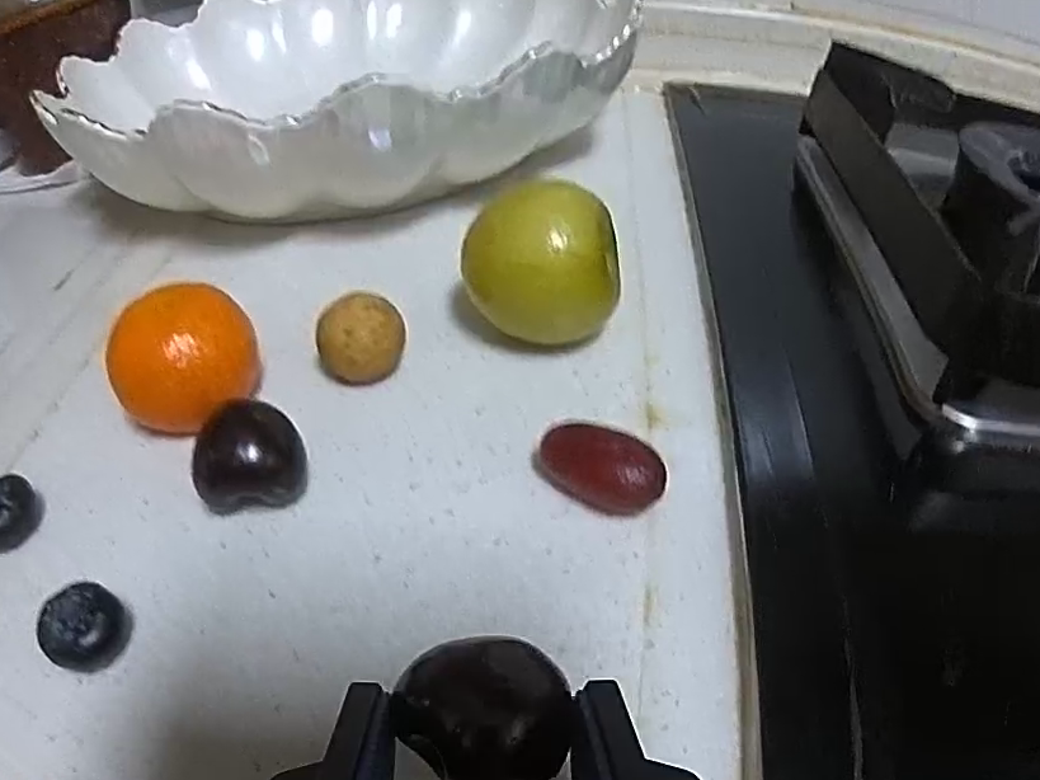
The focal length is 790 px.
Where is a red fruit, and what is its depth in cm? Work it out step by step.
Position in the image: (607, 470)
Opposite edges: (540, 442), (664, 492)
Size in the image = sqrt((664 - 540)**2 + (492 - 442)**2) = 134 px
True size ~ 3.3 cm
Distance = focal length * true size / size in the image = 790 * 3.3 / 134 = 19.5 cm
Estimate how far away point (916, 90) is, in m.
0.26
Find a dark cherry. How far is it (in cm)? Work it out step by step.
Position in the image: (248, 447)
Opposite edges: (242, 401), (253, 504)
Size in the image = sqrt((253 - 242)**2 + (504 - 401)**2) = 104 px
True size ~ 2.6 cm
Distance = focal length * true size / size in the image = 790 * 2.6 / 104 = 19.8 cm
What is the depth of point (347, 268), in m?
0.27
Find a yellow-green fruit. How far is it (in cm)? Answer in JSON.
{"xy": [536, 247], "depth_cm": 20.4}
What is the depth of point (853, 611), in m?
0.16
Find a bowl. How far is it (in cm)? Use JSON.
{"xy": [304, 126], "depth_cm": 22.9}
